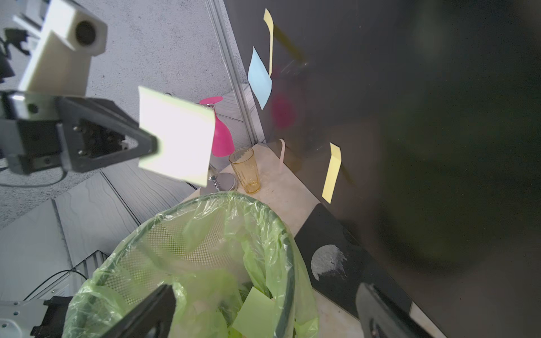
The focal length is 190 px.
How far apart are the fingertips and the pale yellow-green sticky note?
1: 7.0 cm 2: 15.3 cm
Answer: 2
